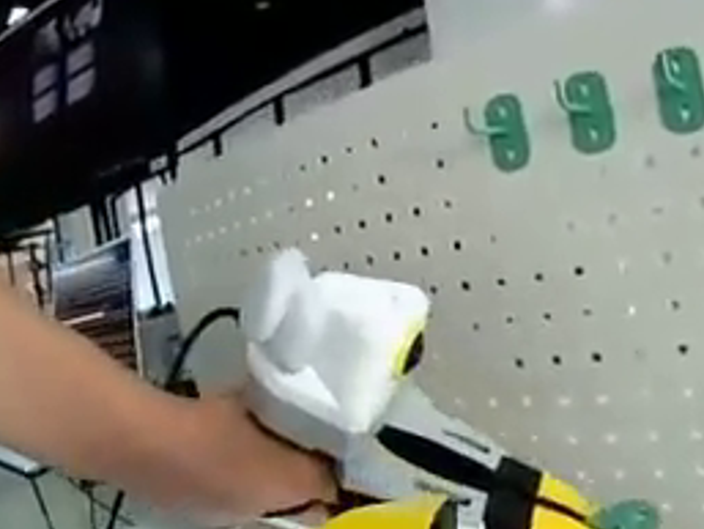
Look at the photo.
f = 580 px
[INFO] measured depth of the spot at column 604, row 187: 28.4 centimeters
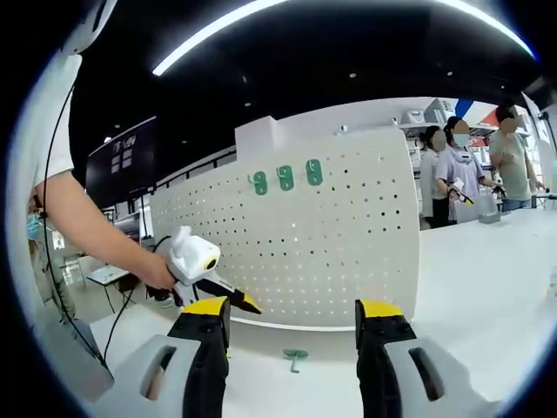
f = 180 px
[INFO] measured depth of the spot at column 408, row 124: 184.9 centimeters
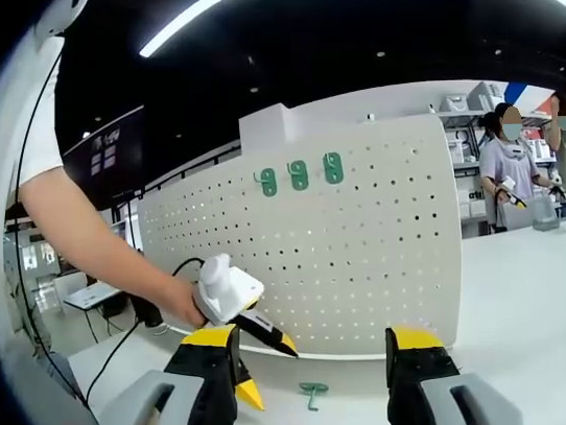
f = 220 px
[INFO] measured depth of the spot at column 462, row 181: 192.9 centimeters
